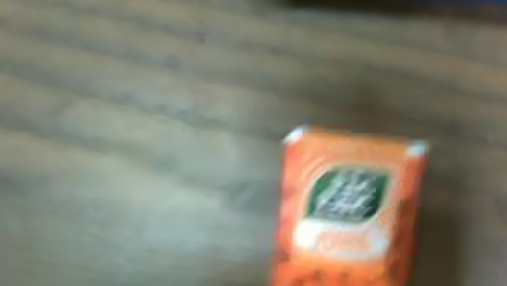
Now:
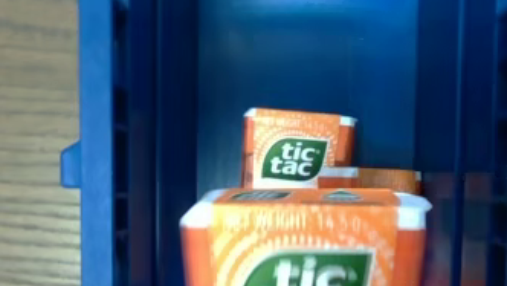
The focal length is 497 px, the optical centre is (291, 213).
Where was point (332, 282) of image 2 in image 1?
moved
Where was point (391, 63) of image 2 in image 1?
out of view
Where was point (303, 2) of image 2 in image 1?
out of view
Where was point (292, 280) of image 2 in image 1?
moved
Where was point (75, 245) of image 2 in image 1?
out of view
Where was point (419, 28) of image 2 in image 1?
out of view
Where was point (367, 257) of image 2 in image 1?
moved
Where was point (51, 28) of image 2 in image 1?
out of view
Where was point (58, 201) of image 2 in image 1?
out of view
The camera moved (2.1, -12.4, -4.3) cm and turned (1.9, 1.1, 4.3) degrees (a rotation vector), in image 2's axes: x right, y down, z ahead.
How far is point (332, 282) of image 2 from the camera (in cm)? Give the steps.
In image 1: it moved, so can't triangulate
Estimated depth ≈ 7.8 cm
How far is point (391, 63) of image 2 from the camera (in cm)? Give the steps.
In image 1: out of view, so can't triangulate
Estimated depth ≈ 18.1 cm
